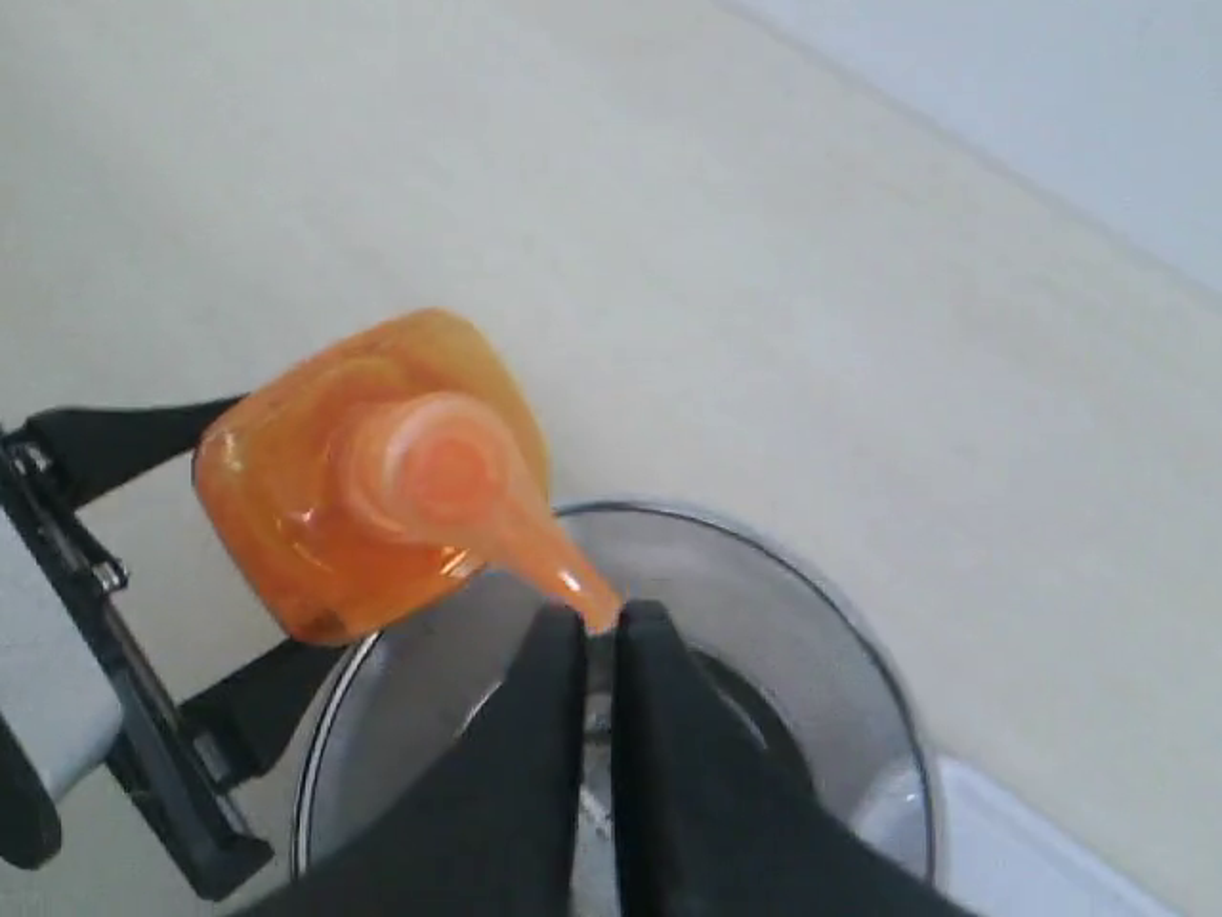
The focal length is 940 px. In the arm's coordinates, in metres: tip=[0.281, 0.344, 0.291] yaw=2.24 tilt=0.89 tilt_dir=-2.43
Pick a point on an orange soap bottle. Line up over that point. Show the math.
Orange soap bottle: pixel (325, 568)
Spot straight below the gripper: (631, 878)
Offset right in the picture ≈ -0.076 m
Offset up in the picture ≈ 0.055 m
Picture right, in the arm's axes = (cos(yaw), sin(yaw)) = (cos(2.24), sin(2.24)) = (-0.620, 0.784)
Picture up, in the arm's axes = (-sin(yaw), cos(yaw)) = (-0.784, -0.620)
Move = offset right · picture right + offset up · picture up = -0.076 · (-0.620, 0.784) + 0.055 · (-0.784, -0.620) = (0.004, -0.094) m
Target = tip + move = (0.281, 0.344) + (0.004, -0.094) = (0.285, 0.250) m
Length of the move = √(0.004² + (-0.094)²) = 0.094 m
Lined up before the move (within 0.02 m)? 0.094 ≥ 0.02, so no
